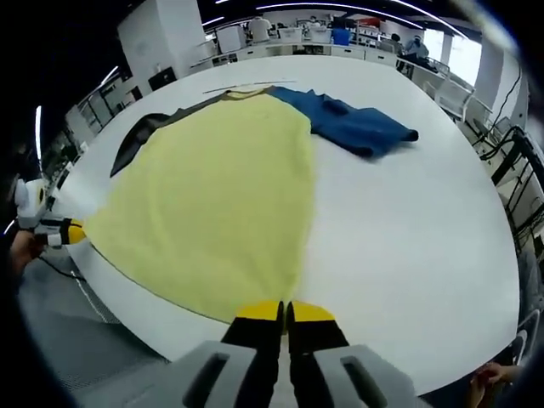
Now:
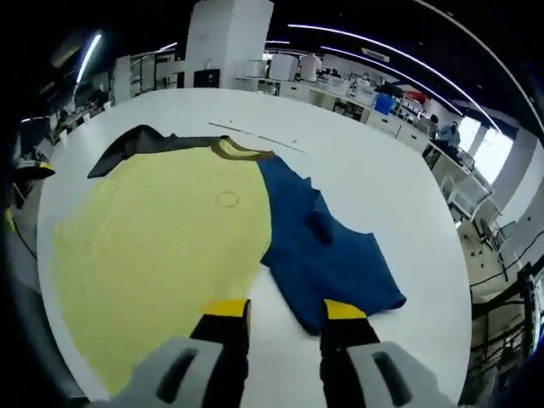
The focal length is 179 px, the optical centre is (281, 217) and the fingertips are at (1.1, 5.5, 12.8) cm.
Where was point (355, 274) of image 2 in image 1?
[373, 123]
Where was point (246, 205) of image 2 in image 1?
[276, 112]
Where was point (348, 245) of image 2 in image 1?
[360, 113]
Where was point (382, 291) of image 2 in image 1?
[395, 128]
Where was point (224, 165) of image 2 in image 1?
[241, 103]
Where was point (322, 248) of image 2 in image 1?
[343, 116]
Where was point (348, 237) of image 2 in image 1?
[357, 109]
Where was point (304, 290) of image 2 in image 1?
[347, 137]
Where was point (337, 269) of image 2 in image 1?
[360, 123]
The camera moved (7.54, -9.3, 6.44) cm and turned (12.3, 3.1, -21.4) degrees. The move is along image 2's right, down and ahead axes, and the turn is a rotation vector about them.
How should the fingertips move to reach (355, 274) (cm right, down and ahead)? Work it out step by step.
Same point in image 1: (373, 123)
Lens distortion: too large to triangulate
Estimated depth: about 16.9 cm
Right of the camera: about 7.7 cm
Down from the camera: about 6.0 cm
Offset = (right, down, depth) - fingertips = (7.7, 6.0, 16.9) - (1.1, 5.5, 12.8) = (6.6, 0.5, 4.1) cm
Between the fingers? no
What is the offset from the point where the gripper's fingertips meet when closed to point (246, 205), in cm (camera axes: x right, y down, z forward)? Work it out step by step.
Same point in image 1: (276, 112)
Lens distortion: too large to triangulate
Estimated depth: about 22.5 cm
Right of the camera = (x - centre x) * depth / focal length = (246 - 281) * 22.5 / 179 = -4.4 cm
Down from the camera = (y - centre y) * depth / focal length = (205 - 217) * 22.5 / 179 = -1.5 cm
Offset = (right, down, depth) - fingertips = (-4.4, -1.5, 22.5) - (1.1, 5.5, 12.8) = (-5.5, -7.0, 9.7) cm
Between the fingers? no
